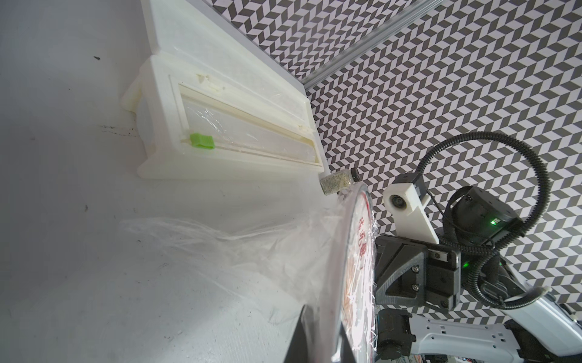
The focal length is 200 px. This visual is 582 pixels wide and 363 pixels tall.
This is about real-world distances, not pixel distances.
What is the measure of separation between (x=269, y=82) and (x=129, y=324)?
0.342 m

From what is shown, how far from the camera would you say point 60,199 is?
0.171m

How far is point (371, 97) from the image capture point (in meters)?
0.748

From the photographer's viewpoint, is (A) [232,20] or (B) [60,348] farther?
(A) [232,20]

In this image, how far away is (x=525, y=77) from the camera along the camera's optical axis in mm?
556

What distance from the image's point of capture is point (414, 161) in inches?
27.93

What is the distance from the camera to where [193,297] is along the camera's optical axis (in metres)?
0.240

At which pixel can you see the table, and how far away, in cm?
[176, 315], 21.9 cm

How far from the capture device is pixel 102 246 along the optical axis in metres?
0.185

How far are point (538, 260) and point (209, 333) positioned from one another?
0.849 meters

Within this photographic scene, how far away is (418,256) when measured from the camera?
211mm

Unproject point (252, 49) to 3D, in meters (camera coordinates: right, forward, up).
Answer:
(-0.124, 0.546, 0.345)

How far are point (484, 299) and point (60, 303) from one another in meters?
0.437

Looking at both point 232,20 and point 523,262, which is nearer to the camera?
point 232,20

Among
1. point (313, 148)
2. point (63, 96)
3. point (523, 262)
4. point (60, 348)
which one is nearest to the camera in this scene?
point (60, 348)

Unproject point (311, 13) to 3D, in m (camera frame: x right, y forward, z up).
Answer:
(0.036, 0.551, 0.440)

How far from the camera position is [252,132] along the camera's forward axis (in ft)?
0.928

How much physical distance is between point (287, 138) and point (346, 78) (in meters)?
0.549
